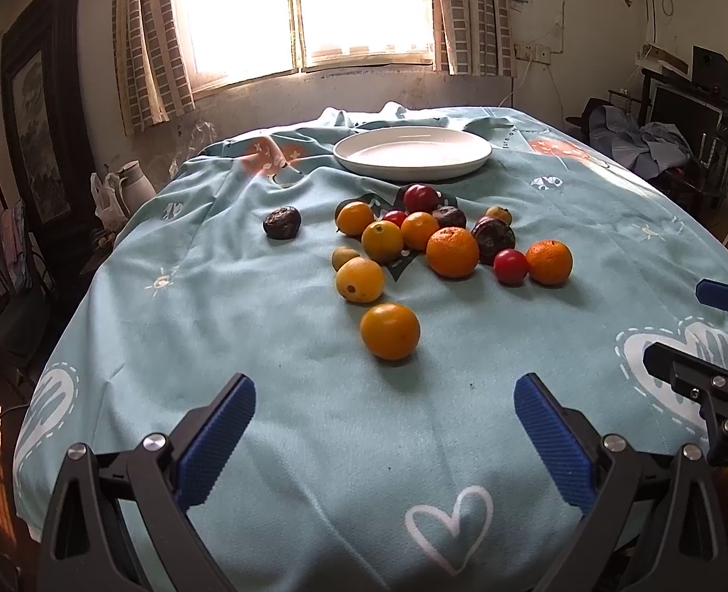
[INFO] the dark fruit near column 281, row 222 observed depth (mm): 339
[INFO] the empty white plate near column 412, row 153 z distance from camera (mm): 510
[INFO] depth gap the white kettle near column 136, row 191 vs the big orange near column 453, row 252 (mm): 585
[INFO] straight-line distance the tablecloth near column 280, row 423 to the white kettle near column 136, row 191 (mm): 1062
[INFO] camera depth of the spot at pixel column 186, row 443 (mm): 69
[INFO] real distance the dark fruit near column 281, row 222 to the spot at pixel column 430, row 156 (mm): 293
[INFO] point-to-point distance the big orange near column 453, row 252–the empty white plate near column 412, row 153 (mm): 332
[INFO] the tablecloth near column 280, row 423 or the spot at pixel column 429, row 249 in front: tablecloth near column 280, row 423
